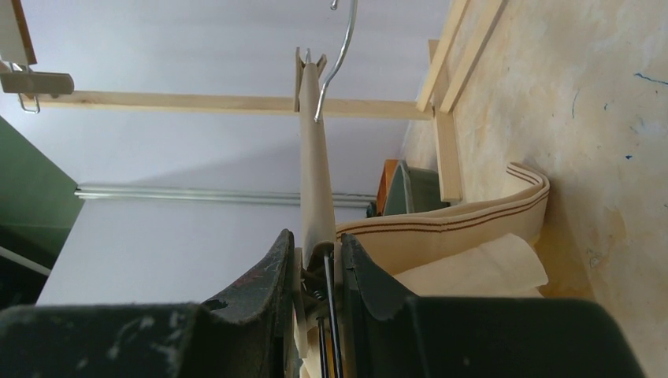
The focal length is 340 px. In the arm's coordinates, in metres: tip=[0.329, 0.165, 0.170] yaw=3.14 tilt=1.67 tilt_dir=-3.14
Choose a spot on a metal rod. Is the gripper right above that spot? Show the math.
Metal rod: pixel (328, 253)
Where the gripper would land: (334, 239)
Gap right in the image ≈ -0.011 m
Gap up in the image ≈ -0.005 m
Image right, in the arm's axes = (cos(yaw), sin(yaw)) = (cos(3.14), sin(3.14)) = (-1.000, 0.002)
Image up, in the arm's axes = (-sin(yaw), cos(yaw)) = (-0.002, -1.000)
Move = gap right × image right + gap up × image up = -0.011 × (-1.000, 0.002) + (-0.005) × (-0.002, -1.000) = (0.011, 0.005) m
Target = tip + move = (0.329, 0.165) + (0.011, 0.005) = (0.340, 0.170) m
Distance to move = √(0.011² + 0.005²) = 0.012 m
Lined up (within 0.02 m)? 0.012 < 0.02, so yes
